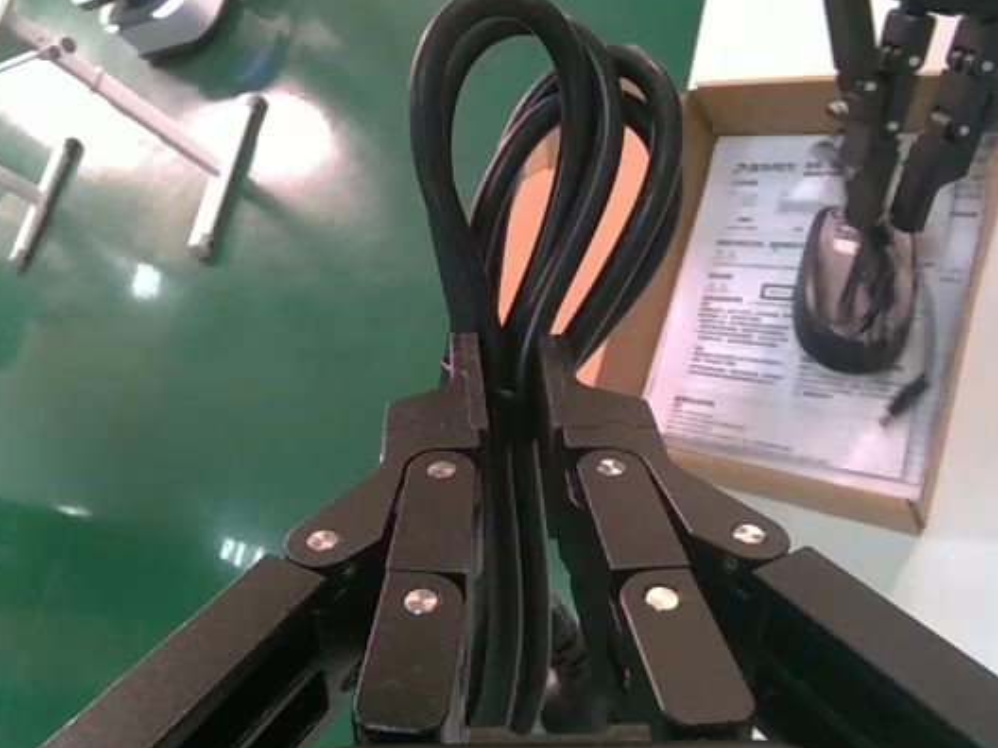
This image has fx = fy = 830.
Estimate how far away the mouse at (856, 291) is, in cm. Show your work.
True size ≈ 7.7 cm
Edge pixels: (836, 371), (872, 230)
Size in the image = √((872 - 836)² + (371 - 230)²) = 146 px
Depth = focal length × true size / size in the image = 830 × 7.7 / 146 = 43.8 cm
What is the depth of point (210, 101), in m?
2.38
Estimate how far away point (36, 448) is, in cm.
223.1
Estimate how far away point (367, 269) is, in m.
1.83
